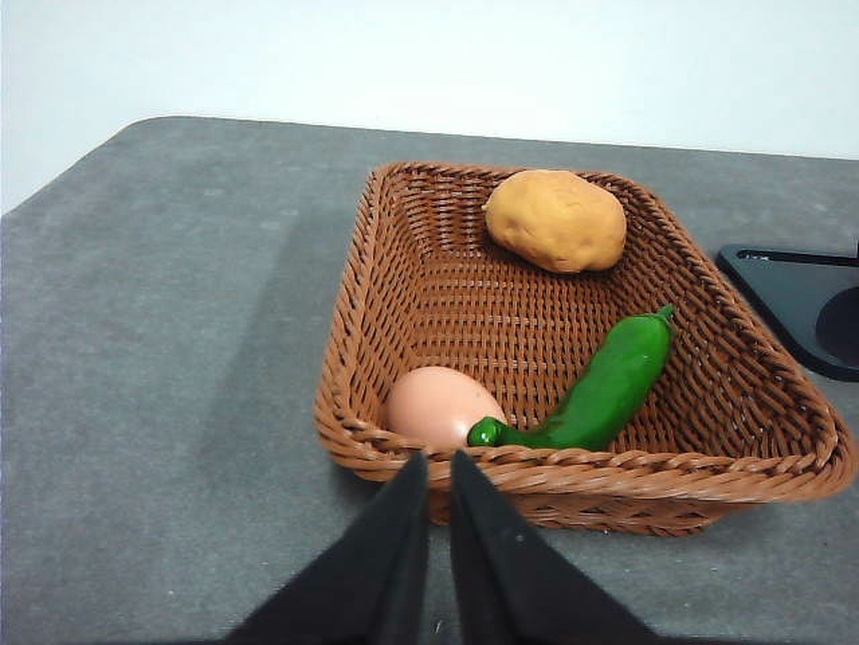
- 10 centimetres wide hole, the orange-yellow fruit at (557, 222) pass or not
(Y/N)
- Y
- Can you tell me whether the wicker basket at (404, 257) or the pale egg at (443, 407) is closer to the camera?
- Should be the pale egg.
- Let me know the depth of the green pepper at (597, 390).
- Its depth is about 27.2 centimetres.
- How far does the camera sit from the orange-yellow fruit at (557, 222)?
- The depth is 37.7 centimetres.
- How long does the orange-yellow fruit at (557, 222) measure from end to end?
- I'd put the orange-yellow fruit at (557, 222) at 9.3 centimetres.
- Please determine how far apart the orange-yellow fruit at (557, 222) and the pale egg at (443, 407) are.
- Straight line: 18.1 centimetres.
